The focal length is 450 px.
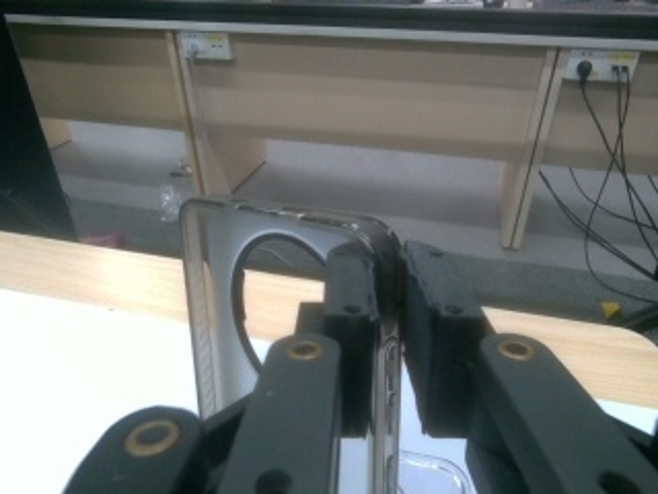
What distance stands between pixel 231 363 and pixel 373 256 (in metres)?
0.092

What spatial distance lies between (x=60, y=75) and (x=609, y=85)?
1.842 m

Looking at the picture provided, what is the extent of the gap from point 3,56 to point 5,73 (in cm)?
4.1

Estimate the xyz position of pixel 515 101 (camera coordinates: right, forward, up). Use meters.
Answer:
(0.578, 1.365, 0.450)

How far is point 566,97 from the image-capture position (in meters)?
1.295

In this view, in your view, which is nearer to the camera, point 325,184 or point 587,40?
point 587,40

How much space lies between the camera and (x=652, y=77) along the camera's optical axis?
3.884ft

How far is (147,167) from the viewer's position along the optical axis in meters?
2.246

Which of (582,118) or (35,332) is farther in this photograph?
(582,118)

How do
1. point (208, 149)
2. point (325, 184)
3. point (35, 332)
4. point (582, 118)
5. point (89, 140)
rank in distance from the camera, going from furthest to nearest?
1. point (89, 140)
2. point (325, 184)
3. point (208, 149)
4. point (582, 118)
5. point (35, 332)

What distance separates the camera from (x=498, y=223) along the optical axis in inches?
69.84

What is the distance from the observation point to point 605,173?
1396mm

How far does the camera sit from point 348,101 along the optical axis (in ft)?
4.897

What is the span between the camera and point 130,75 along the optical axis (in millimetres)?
1606

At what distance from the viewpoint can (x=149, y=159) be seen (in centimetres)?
228.7

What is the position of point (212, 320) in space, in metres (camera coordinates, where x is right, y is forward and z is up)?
(-0.044, 0.170, -0.027)

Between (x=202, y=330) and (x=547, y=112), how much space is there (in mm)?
1432
